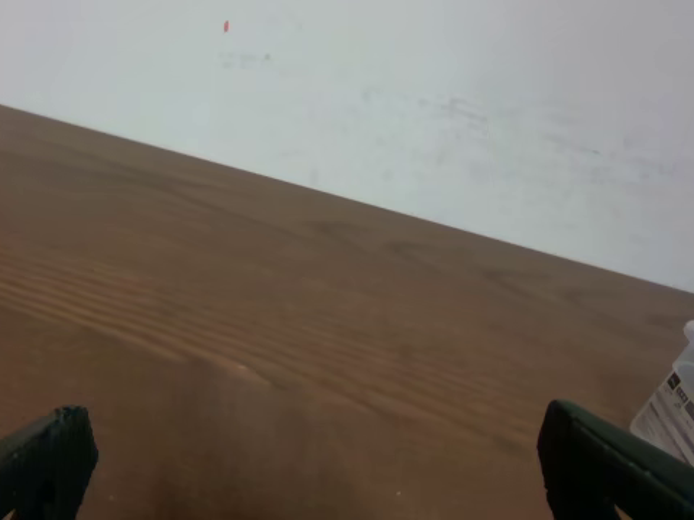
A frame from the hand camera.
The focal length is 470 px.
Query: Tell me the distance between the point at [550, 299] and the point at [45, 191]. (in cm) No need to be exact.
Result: ~54 cm.
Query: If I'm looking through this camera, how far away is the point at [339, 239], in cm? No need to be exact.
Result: ~52 cm.
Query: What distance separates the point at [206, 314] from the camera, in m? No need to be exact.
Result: ~0.36 m.
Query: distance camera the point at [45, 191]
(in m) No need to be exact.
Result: ~0.44 m.
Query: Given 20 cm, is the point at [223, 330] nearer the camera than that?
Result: No.
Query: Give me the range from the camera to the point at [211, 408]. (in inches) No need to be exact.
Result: ~11 in.
